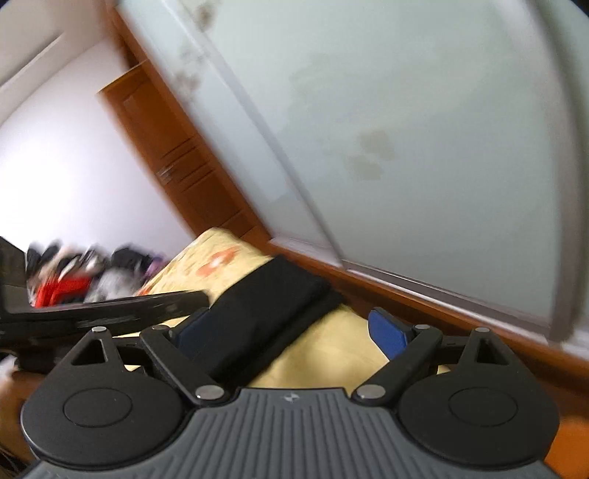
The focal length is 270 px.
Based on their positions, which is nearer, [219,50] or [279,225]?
[219,50]

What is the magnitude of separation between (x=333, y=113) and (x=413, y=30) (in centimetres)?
24.6

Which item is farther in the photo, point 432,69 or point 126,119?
point 126,119

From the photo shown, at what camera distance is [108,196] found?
209.9 cm

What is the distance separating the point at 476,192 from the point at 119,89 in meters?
2.88

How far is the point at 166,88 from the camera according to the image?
48.82 inches

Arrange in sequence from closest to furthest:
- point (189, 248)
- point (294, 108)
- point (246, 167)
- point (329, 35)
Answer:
point (329, 35) < point (294, 108) < point (189, 248) < point (246, 167)

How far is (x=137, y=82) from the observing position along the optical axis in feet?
6.51

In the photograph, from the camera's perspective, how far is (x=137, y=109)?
2.05 m

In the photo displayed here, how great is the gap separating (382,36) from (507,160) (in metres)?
0.23

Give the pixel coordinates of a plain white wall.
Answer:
(62, 162)

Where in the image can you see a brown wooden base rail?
(425, 311)

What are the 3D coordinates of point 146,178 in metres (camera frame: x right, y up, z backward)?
(-1.357, 0.642, -2.246)

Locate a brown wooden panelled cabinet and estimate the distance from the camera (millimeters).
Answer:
(172, 147), 2263 millimeters

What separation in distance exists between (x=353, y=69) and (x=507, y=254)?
1.238 ft

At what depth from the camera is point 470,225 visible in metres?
0.38

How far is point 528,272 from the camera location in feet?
1.04

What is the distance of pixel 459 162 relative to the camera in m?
0.32

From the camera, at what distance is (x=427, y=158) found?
367 mm

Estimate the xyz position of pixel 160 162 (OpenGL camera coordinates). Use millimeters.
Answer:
(-1212, 783, -2237)
